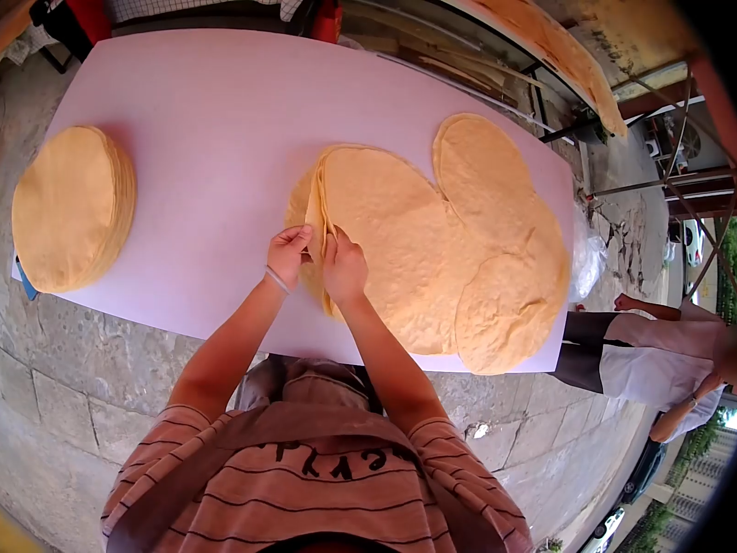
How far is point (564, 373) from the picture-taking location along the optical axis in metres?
1.171

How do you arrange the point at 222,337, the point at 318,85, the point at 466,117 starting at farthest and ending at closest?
the point at 466,117
the point at 318,85
the point at 222,337

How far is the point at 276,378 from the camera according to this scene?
0.496 metres

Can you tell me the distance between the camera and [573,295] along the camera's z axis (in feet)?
4.086

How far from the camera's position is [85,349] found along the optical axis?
88.0 cm

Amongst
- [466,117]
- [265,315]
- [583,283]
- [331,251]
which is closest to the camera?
[265,315]

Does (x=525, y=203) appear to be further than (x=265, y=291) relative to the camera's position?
Yes

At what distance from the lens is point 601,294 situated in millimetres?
2090

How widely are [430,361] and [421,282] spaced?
0.189 metres

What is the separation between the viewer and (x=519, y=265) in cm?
73.2

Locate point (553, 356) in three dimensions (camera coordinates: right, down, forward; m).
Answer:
(0.663, 0.275, 0.822)

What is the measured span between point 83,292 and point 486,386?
1.986m

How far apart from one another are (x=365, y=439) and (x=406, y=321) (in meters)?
0.380

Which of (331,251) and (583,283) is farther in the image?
(583,283)

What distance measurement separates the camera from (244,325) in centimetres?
36.8

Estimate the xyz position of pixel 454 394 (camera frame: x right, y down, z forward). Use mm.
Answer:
(535, 705, 1570)

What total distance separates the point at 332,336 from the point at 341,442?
31.8 centimetres

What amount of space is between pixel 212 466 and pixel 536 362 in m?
0.933

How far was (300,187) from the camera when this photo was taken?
1.848ft

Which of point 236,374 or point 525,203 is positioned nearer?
point 236,374

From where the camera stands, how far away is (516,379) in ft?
5.680

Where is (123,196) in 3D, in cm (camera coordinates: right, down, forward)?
(-47.7, -16.4, 38.7)

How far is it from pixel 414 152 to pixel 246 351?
576 millimetres
